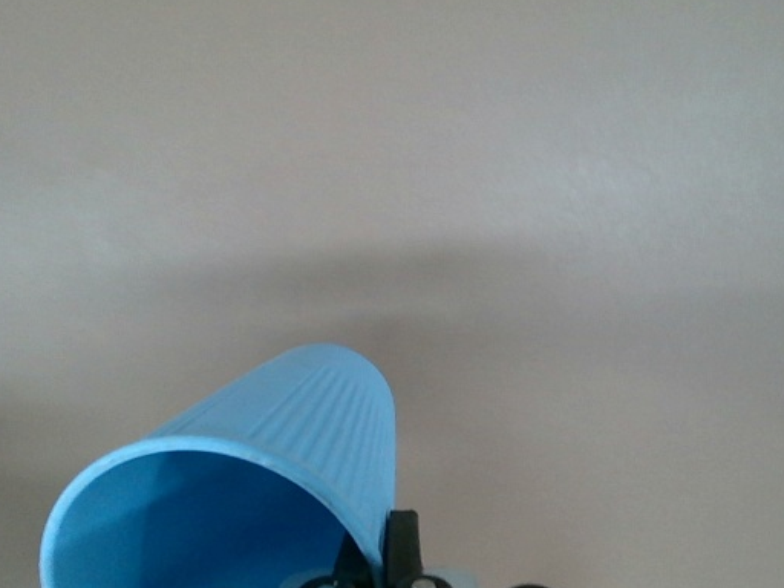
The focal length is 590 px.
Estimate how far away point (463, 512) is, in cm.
47.0
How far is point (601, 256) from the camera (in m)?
0.423
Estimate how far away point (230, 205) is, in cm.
45.1
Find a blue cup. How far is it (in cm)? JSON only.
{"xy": [242, 498], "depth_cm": 21.5}
